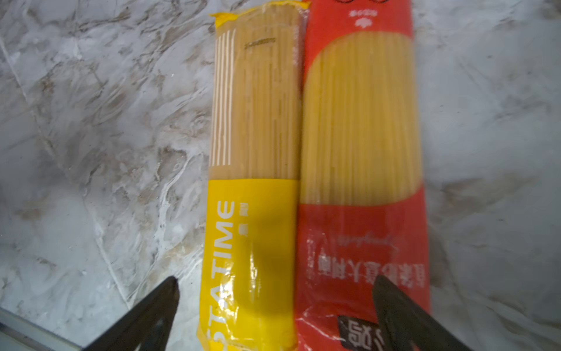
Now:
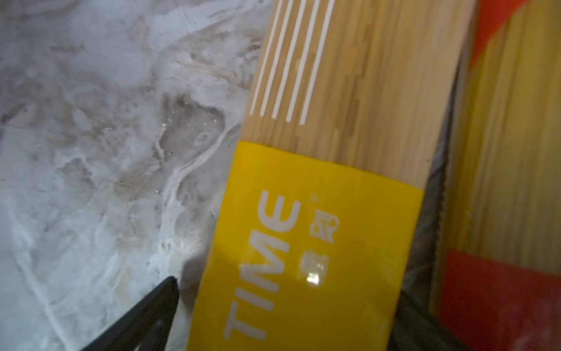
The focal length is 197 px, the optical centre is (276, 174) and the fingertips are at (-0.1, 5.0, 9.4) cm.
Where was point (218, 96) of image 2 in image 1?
[183, 144]
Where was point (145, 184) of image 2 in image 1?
[151, 195]
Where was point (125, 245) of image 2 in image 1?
[143, 228]
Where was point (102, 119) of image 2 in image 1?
[132, 165]
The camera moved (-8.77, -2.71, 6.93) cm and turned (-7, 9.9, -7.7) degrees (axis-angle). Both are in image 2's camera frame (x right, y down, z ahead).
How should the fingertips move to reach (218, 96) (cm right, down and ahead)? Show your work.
In image 1: (183, 144)
Lens distortion: small
With the camera's turn undone = (183, 144) rotated by (7, -9.9, 7.7) degrees = (141, 98)
Parallax in x = 141 - 218 = -77 px
Pixels from centre = 141 - 276 = -135 px
Depth = (focal length × move right - pixels from centre × move ahead) / parallax = (197 × (-8.77) - (-135) × 6.93) / (-77) = (-1727.69 - (-935.55)) / (-77) = -792.14 / (-77) = 10.3 cm
Right of the camera ≈ -3.0 cm
Down from the camera ≈ -3.8 cm
From the fingertips = (right, down, depth) - fingertips = (-3.0, -3.8, 10.3) - (-0.1, 5.0, 9.4) = (-2.9, -8.8, 0.9) cm
Is that point where the fingertips would close? no
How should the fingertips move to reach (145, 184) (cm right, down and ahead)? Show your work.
In image 1: (151, 195)
Lens distortion: small
With the camera's turn undone = (151, 195) rotated by (7, -9.9, 7.7) degrees = (97, 150)
Parallax in x = 97 - 145 = -48 px
Pixels from centre = 97 - 276 = -179 px
Depth = (focal length × move right - pixels from centre × move ahead) / parallax = (197 × (-8.77) - (-179) × 6.93) / (-48) = (-1727.69 - (-1240.47)) / (-48) = -487.22 / (-48) = 10.2 cm
Right of the camera = (x - centre x) × depth / focal length = (145 - 276) × 10.2 / 197 = -6.8 cm
Down from the camera = (y - centre y) × depth / focal length = (184 - 174) × 10.2 / 197 = 0.5 cm
From the fingertips = (right, down, depth) - fingertips = (-6.8, 0.5, 10.2) - (-0.1, 5.0, 9.4) = (-6.7, -4.5, 0.8) cm
Is that point where the fingertips would close? no
